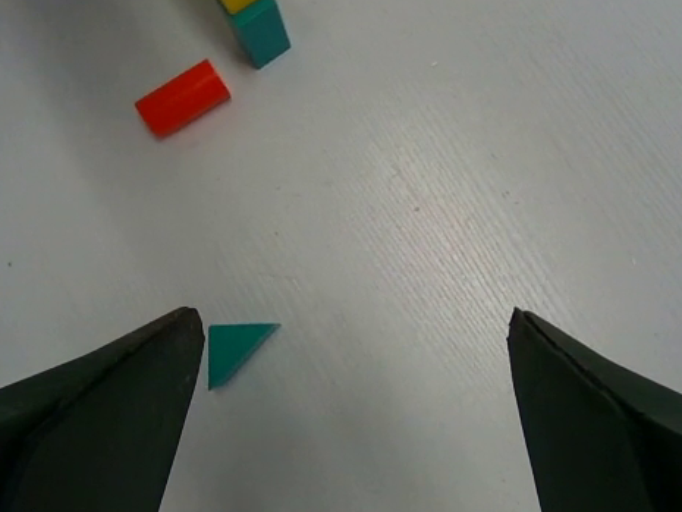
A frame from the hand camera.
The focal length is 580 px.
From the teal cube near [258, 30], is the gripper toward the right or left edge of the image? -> right
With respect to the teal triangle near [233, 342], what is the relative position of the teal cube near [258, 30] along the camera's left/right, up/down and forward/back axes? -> right: 0.5 inches / up: 6.7 inches / forward: 0.2 inches
